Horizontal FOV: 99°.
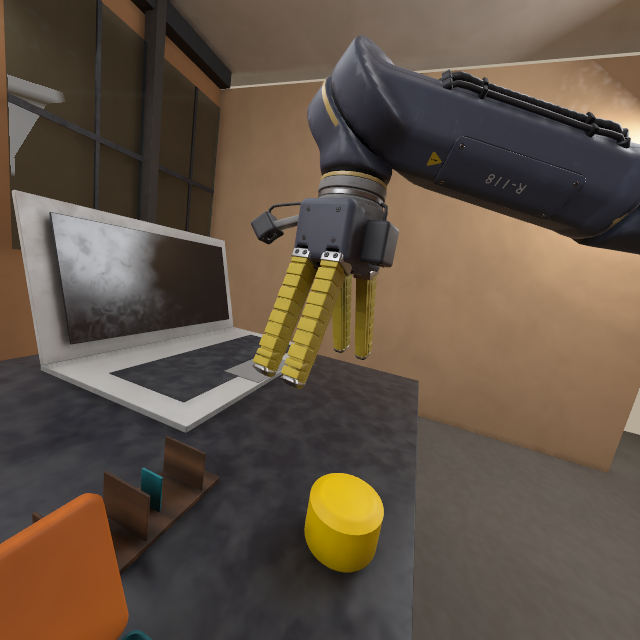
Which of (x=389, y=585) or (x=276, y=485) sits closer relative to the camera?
(x=389, y=585)

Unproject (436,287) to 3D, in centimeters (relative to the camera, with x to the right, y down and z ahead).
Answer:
(94.8, -26.4, 223.0)

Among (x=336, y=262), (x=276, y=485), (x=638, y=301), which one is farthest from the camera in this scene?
(x=638, y=301)

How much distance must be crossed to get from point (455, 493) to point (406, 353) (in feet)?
3.534

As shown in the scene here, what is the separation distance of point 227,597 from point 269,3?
2973mm

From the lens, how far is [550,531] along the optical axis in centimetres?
137.5

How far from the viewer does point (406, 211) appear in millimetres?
2246

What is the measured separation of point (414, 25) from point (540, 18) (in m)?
0.764

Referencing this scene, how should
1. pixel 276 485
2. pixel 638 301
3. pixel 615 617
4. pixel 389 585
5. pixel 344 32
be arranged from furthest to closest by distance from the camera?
pixel 344 32 → pixel 638 301 → pixel 615 617 → pixel 276 485 → pixel 389 585

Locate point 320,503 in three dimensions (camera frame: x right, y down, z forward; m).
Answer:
(0.001, 0.226, 0.337)

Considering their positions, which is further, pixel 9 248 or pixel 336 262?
pixel 9 248

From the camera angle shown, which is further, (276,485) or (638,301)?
(638,301)

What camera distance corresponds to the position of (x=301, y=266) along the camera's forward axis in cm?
23.2

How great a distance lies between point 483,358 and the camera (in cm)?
216.8

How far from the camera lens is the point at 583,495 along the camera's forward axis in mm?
1688

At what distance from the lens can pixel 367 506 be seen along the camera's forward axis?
1.120 feet

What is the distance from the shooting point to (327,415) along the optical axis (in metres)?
0.669

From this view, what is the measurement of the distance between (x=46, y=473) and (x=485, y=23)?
298.0 centimetres

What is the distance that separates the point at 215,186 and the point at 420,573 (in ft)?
10.900

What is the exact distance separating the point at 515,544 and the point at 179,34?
3.892 meters

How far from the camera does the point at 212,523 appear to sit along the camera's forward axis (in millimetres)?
354

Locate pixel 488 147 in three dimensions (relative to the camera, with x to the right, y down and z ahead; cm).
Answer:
(13.2, -13.5, 21.5)

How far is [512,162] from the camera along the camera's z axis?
0.217 metres
